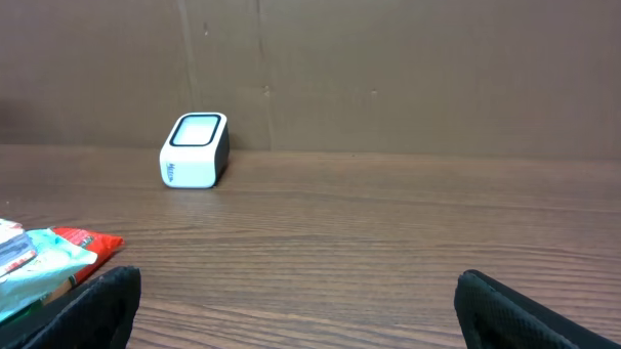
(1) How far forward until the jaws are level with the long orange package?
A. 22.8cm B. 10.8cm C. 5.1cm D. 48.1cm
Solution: A. 22.8cm
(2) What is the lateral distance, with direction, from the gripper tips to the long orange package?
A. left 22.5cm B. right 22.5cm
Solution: A. left 22.5cm
